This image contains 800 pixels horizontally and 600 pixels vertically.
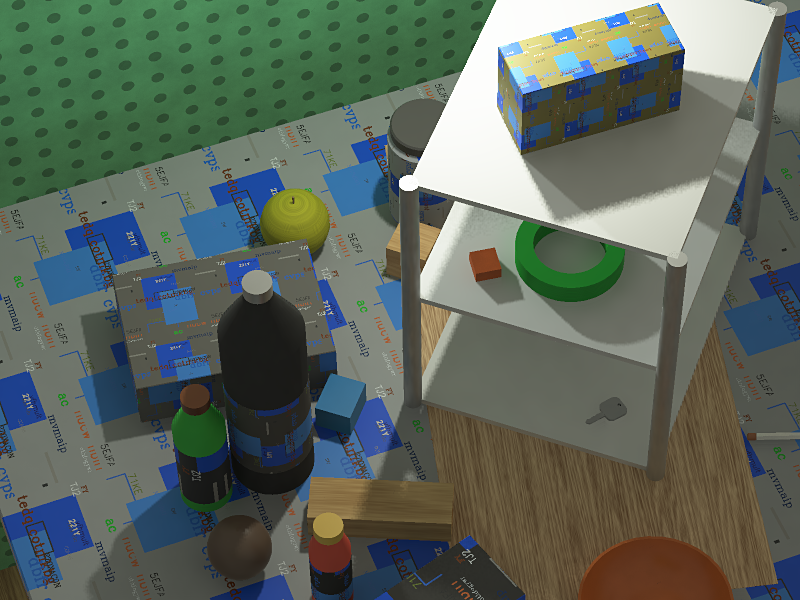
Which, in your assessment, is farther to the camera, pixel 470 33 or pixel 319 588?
pixel 470 33

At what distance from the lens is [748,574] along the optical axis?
292.9cm

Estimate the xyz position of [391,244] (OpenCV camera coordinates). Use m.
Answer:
(-0.009, -0.061, 3.135)

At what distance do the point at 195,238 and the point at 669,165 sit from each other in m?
0.653

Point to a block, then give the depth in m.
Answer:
[485, 264], 2.920 m

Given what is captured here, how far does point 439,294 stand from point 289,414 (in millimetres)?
196

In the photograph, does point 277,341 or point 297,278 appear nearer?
point 277,341

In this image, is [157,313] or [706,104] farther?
[157,313]

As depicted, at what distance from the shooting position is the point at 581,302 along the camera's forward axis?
2906 millimetres

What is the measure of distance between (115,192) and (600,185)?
707 mm

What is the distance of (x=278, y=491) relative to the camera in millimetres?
2993

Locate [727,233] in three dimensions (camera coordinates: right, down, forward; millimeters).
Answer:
(366, -74, 3187)

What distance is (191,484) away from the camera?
2947mm

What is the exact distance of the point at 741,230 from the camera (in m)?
3.183

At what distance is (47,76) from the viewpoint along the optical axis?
3.218 m

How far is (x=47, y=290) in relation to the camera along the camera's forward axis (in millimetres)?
3163

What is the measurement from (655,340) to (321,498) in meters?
0.384

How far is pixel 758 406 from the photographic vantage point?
3.055 metres
